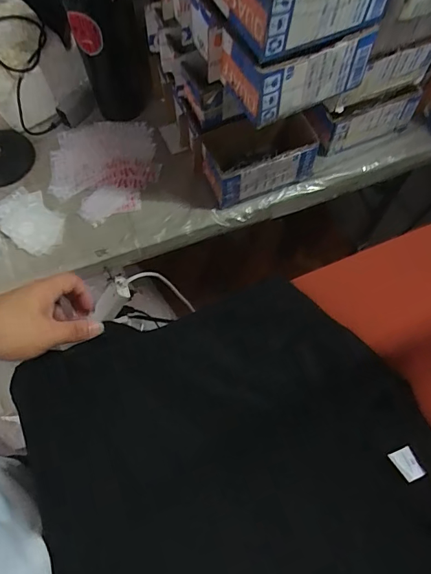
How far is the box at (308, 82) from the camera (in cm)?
47.7
